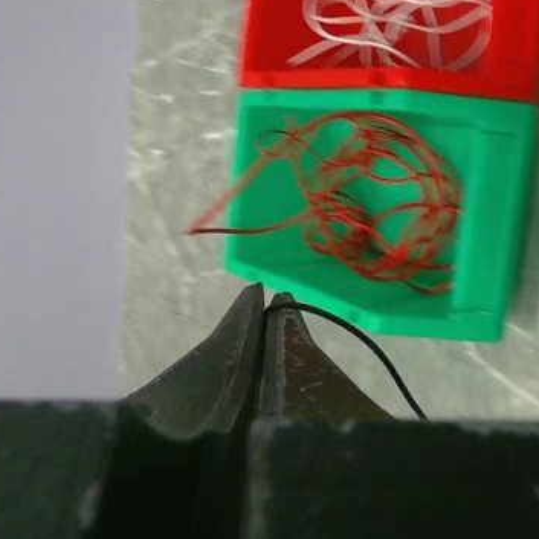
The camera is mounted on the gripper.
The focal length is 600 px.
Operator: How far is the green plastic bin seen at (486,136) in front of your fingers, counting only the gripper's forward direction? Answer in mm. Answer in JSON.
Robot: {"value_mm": 139}
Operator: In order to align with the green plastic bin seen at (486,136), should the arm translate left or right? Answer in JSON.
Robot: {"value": "right"}
